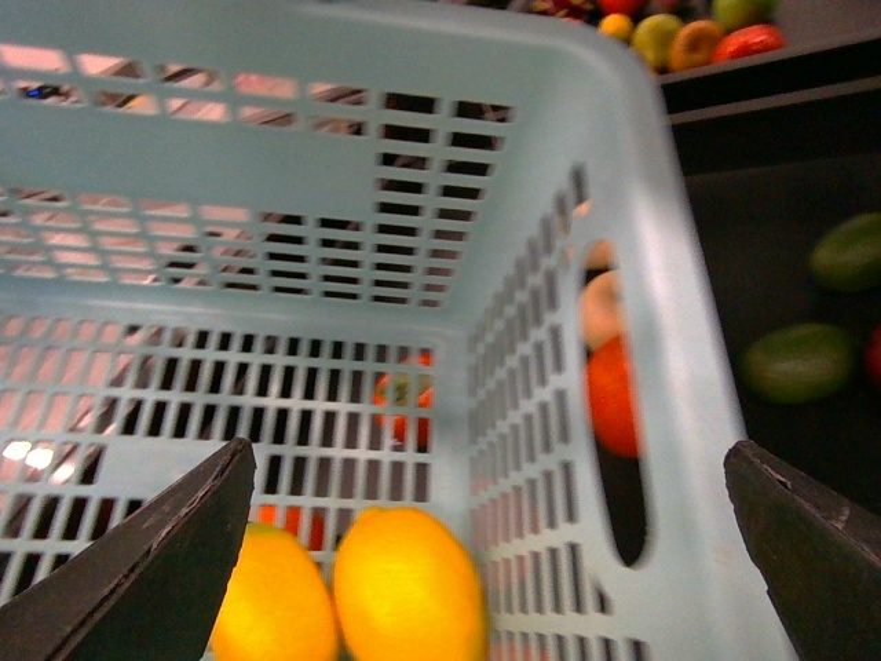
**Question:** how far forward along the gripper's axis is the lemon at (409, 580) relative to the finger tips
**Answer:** 7.0 centimeters along the approach axis.

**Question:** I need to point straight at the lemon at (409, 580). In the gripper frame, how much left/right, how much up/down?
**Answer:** Go 2.1 centimeters left and 13.1 centimeters down.

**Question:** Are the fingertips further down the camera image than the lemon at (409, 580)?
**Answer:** No.

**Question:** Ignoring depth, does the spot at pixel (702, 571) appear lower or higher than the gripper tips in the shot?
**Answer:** The spot at pixel (702, 571) is lower in the shot.

